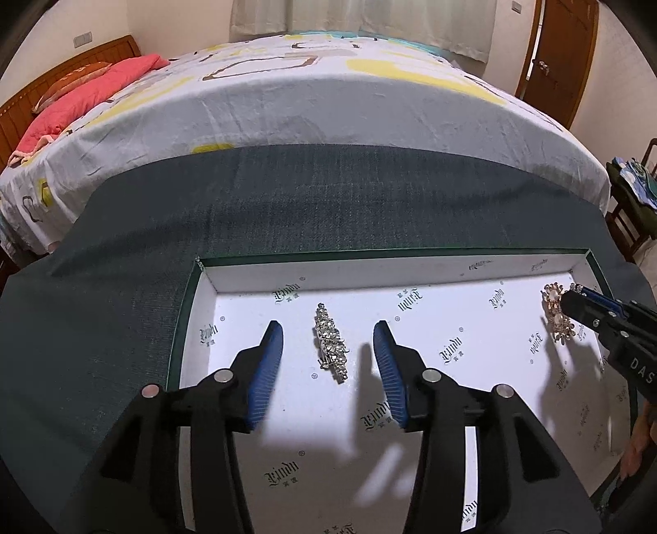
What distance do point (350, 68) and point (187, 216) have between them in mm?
311

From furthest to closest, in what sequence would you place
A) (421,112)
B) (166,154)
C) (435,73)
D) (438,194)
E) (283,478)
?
(435,73) → (166,154) → (421,112) → (438,194) → (283,478)

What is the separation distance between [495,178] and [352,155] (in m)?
0.20

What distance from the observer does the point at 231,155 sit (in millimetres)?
286

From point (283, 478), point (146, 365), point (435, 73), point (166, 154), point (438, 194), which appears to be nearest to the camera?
point (283, 478)

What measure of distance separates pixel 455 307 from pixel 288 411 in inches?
4.79

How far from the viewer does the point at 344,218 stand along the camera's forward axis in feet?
0.71

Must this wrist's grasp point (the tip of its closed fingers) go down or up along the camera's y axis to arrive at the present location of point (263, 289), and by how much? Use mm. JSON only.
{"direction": "up", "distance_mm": 20}

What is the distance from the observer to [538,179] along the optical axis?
29.7 cm

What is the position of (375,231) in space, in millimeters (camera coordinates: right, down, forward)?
(40, -29, 210)

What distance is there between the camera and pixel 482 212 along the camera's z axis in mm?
234

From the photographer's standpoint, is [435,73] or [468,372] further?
[435,73]

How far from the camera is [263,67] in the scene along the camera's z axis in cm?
34.9

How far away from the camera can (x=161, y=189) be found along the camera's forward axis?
0.806ft

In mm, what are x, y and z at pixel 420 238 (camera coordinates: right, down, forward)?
(79, -23, 209)

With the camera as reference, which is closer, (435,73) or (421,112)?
(421,112)

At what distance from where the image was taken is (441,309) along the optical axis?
0.15 meters

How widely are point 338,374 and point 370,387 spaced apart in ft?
0.06

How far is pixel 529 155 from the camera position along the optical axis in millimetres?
289

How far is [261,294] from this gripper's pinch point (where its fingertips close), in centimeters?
5.1

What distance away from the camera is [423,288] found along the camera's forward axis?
0.16m

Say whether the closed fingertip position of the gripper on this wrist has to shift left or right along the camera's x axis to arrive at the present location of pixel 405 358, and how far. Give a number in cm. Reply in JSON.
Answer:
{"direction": "right", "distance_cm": 3.0}

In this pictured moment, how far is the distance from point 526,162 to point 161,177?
1.805 ft

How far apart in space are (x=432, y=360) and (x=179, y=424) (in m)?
0.13

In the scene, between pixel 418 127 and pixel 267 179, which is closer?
pixel 267 179

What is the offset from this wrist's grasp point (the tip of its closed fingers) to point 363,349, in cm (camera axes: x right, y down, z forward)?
(2.0, 1.3, 0.6)

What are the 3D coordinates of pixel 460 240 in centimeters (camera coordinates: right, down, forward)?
(12.2, -2.3, 21.1)
